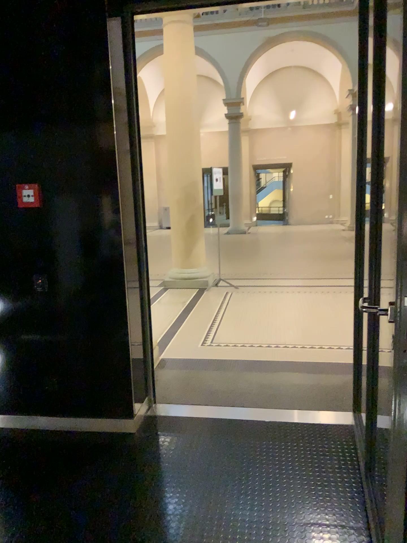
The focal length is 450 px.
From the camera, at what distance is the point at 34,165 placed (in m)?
2.61

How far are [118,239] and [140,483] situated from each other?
131 cm

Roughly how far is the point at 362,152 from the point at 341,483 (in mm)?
1588

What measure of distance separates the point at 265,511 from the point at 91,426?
121cm

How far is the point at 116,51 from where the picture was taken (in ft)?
8.02

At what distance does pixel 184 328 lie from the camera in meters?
4.72

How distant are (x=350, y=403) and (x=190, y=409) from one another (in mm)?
1056

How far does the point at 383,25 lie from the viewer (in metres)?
1.69

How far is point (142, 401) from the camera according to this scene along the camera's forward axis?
2.99 metres

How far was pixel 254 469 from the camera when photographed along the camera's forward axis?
2.37 m

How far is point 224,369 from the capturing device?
12.1 ft

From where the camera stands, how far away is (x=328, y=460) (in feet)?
7.87

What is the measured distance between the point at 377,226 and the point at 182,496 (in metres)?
1.57

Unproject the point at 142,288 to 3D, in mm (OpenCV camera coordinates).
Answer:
(-383, 145, 2852)

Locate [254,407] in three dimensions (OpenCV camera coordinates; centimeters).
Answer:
(34, 94, 299)

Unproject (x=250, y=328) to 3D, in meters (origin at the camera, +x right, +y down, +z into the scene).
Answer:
(0.49, 0.65, 4.64)

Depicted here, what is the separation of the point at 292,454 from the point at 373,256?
47.4 inches

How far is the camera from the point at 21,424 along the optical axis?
9.26ft
